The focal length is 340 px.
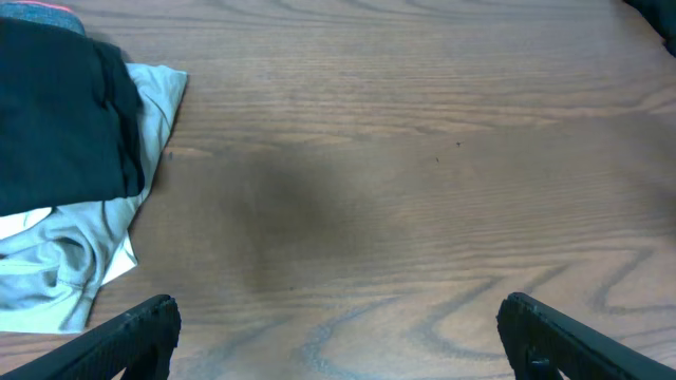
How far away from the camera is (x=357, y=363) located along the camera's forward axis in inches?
12.10

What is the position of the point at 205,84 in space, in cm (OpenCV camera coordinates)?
(-16.5, -12.9, 41.7)

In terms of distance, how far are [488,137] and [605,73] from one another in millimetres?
246

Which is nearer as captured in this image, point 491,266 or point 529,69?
point 491,266

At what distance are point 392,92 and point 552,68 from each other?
10.03 inches

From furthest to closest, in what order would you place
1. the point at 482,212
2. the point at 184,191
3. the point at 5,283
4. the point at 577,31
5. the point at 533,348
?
the point at 577,31
the point at 482,212
the point at 184,191
the point at 5,283
the point at 533,348

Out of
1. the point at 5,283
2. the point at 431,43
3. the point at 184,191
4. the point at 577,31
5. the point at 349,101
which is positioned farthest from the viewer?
the point at 577,31

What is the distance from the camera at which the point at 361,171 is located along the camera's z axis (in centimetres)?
39.0

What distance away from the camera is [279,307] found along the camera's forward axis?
0.32m

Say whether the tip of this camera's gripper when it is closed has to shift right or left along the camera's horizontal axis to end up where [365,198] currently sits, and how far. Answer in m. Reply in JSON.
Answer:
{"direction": "right", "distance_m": 0.028}

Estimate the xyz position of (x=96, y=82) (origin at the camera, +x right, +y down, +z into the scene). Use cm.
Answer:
(-21.5, -9.5, 29.9)

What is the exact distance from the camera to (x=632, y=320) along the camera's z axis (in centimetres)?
35.1

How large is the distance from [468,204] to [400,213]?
0.265ft

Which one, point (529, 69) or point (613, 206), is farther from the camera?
point (529, 69)

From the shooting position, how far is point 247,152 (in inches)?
15.15

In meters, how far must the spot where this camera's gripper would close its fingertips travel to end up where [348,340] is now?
0.24

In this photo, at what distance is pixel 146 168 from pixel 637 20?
770mm

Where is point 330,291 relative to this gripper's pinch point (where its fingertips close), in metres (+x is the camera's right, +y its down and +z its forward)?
(-0.009, 0.064, 0.236)

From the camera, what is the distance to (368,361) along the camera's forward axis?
12.17 inches

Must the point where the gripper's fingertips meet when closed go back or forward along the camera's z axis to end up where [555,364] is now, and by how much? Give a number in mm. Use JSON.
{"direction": "back", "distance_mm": 22}

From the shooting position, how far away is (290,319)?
317 millimetres

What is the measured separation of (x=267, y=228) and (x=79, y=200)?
0.16 m

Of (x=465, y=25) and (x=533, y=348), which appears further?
(x=465, y=25)

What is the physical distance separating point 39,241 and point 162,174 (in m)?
0.12

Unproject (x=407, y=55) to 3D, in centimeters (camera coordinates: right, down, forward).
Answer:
(9.2, -18.7, 47.4)

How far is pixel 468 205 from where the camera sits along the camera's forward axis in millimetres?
387

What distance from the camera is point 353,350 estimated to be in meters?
0.31
